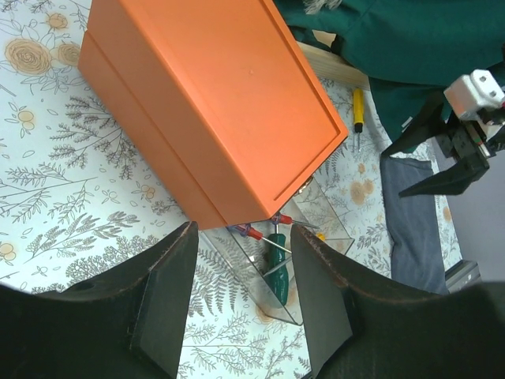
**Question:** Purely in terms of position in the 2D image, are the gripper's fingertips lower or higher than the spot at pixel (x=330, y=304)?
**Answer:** higher

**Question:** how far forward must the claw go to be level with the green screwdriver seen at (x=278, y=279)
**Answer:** 3.6 inches

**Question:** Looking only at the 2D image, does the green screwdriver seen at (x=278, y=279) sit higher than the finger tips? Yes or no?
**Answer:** no

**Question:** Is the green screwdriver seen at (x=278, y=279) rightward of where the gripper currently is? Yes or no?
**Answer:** yes

